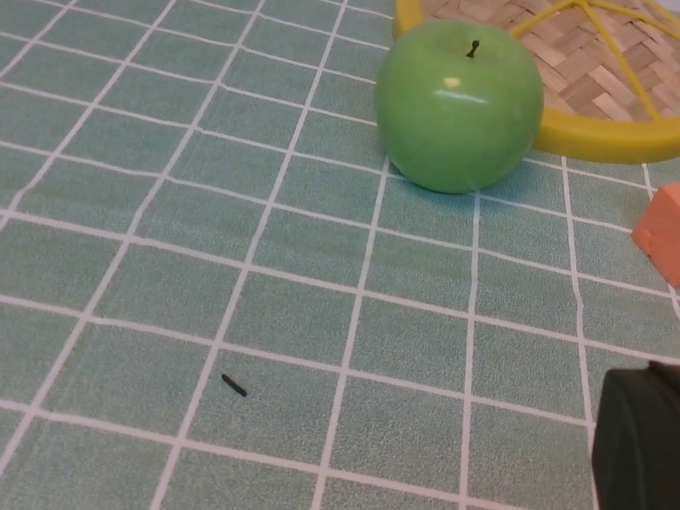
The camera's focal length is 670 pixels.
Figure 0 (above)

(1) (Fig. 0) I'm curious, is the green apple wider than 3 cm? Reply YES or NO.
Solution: YES
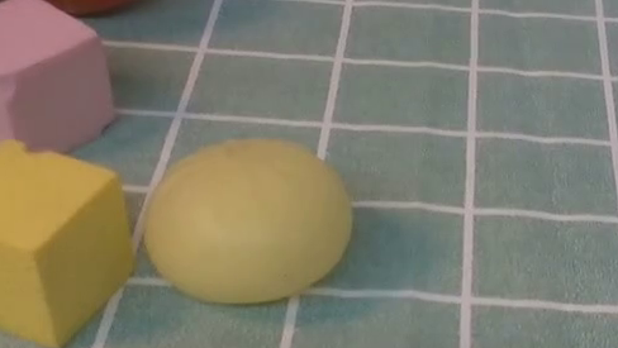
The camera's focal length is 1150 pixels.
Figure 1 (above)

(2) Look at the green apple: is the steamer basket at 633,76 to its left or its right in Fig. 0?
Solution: right
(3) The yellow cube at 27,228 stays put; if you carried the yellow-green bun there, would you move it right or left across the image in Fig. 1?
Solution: left
